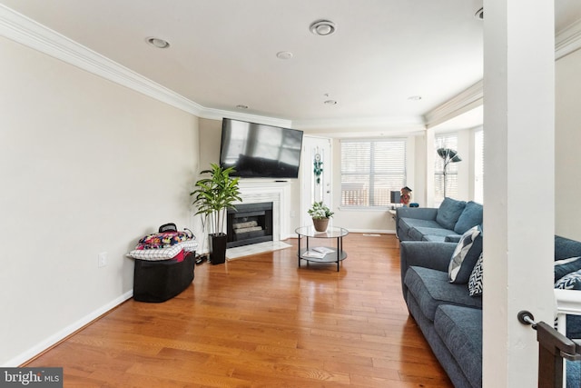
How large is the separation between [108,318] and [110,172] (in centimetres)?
135

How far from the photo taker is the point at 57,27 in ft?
6.15

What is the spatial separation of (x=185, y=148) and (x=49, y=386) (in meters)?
2.85

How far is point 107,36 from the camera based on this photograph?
2.01 m

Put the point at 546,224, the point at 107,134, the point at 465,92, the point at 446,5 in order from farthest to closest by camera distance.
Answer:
the point at 465,92 → the point at 107,134 → the point at 446,5 → the point at 546,224

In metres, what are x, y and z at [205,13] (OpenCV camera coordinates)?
(-0.57, -1.21, 1.73)

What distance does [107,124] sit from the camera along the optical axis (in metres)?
2.46

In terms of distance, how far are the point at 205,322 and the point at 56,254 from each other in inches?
50.5

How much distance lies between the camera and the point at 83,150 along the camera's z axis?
223 centimetres

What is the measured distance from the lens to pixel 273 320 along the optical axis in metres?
2.30

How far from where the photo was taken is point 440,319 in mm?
1563

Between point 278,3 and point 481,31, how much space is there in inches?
60.6

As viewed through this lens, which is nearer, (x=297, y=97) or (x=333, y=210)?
(x=297, y=97)

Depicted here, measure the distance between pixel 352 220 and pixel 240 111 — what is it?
11.2 ft

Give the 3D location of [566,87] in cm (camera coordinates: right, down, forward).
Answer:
(222, -85, 209)

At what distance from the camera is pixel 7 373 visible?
1.69 meters

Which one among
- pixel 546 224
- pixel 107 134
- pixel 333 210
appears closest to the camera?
pixel 546 224

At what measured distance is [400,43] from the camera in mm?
2127

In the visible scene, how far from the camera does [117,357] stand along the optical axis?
184 centimetres

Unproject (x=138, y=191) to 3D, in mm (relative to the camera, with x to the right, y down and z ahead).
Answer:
(-1677, -30, 2863)

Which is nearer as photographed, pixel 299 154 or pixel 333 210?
pixel 299 154

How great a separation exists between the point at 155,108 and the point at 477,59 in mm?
3467

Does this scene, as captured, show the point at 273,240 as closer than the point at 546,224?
No
